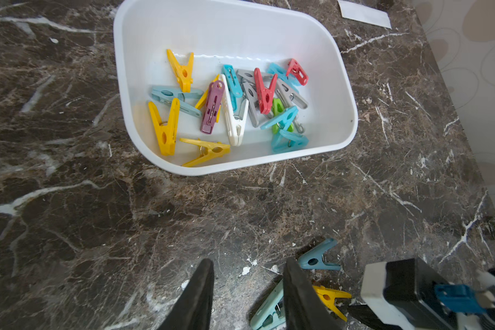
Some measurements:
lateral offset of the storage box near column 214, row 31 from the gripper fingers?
From here, 1.5 inches left.
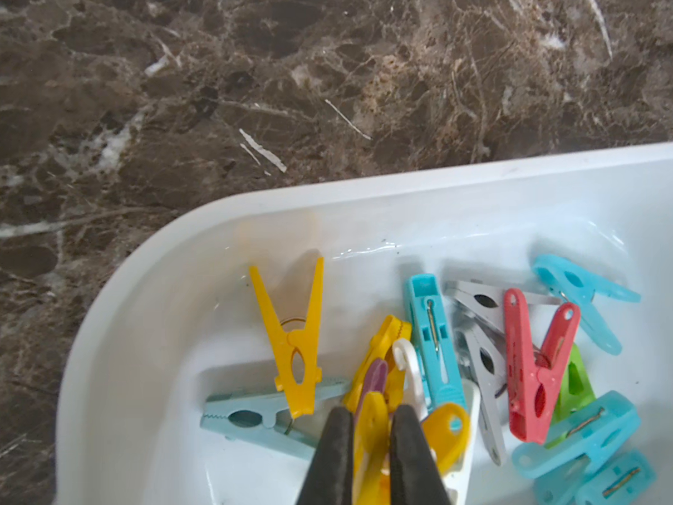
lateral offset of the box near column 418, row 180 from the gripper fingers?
From here, 0.5 inches right.
